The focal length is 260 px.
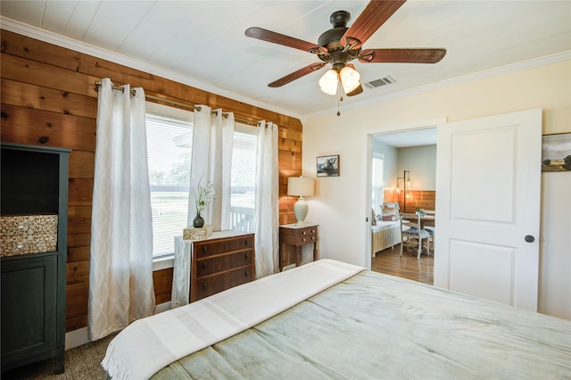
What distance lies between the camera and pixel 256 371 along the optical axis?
3.14 feet

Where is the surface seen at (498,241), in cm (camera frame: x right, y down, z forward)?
(199, 48, 246)

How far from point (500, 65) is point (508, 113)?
464 mm

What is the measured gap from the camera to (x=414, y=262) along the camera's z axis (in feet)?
15.6

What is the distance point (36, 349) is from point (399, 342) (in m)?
2.24

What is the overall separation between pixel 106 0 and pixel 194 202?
1766mm

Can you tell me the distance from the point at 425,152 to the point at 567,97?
528 cm

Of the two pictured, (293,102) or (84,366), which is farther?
(293,102)

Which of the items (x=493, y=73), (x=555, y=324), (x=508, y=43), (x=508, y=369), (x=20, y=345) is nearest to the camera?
(x=508, y=369)

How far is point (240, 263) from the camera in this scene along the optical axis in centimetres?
285

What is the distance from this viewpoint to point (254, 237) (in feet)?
10.3

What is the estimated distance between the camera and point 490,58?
2316 mm

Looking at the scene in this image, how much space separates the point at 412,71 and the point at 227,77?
1889 mm

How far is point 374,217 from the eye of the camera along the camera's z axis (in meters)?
5.41

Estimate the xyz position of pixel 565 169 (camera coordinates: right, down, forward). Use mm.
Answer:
(2360, -169, 2219)

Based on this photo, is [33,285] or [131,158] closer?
[33,285]

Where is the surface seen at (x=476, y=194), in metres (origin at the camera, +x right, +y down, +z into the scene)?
(1.88, 0.04, 2.58)

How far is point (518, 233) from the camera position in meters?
2.35

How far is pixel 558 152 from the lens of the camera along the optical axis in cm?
225

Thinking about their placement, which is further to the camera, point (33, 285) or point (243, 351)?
point (33, 285)

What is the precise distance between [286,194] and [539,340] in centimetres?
309

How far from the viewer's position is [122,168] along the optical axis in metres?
2.30

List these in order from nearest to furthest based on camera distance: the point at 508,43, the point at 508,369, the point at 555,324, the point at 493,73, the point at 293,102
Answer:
1. the point at 508,369
2. the point at 555,324
3. the point at 508,43
4. the point at 493,73
5. the point at 293,102
